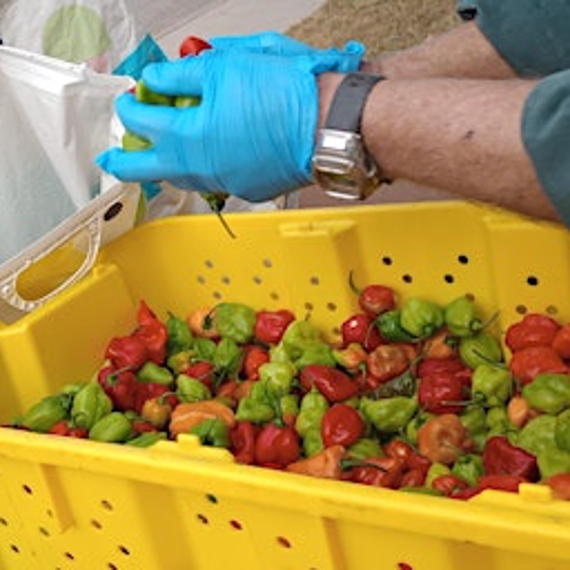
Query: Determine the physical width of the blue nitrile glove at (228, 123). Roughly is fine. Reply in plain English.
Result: I'd put it at 107 millimeters.
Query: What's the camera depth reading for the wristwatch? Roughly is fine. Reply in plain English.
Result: Somewhere near 1031 millimeters.
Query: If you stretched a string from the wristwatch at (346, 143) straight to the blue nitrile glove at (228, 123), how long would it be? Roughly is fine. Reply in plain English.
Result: Roughly 96 millimeters in a straight line.
